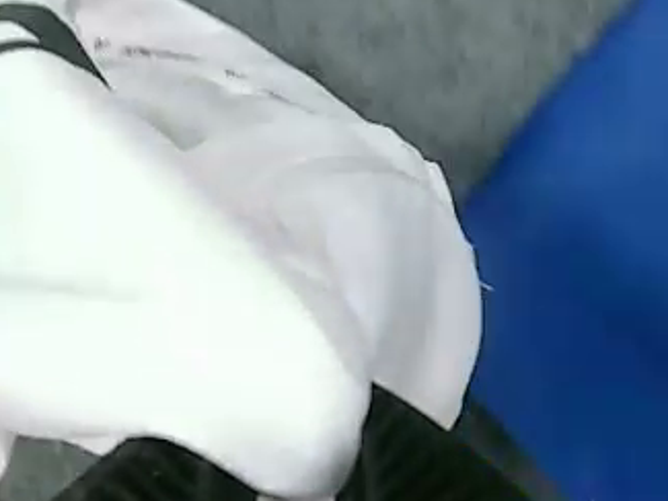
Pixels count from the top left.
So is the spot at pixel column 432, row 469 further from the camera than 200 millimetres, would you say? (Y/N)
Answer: N.
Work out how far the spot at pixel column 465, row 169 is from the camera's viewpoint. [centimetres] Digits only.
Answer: 28.9
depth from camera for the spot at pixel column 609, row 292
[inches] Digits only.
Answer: 10.5
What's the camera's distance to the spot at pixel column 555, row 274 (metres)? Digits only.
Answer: 0.267
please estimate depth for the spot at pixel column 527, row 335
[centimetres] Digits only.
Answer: 26.5
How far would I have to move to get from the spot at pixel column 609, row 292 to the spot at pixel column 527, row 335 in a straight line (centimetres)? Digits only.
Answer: 2.7
